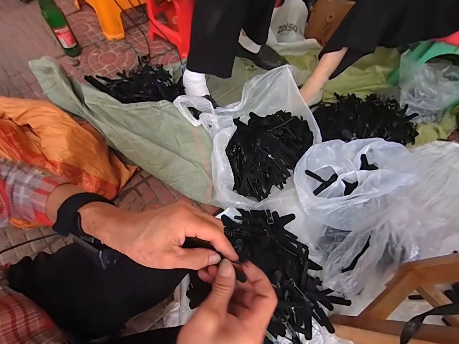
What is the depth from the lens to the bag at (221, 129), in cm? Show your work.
Opposite edges: (201, 97), (249, 208)
True size parallel to the image plane ≈ 36.8 cm
Apparent size = sqrt((249 - 201)^2 + (208 - 97)^2) = 121 px
Focal length ≈ 220 px
Depth = focal length * true size / apparent size = 220 * 36.8 / 121 = 66.9 cm
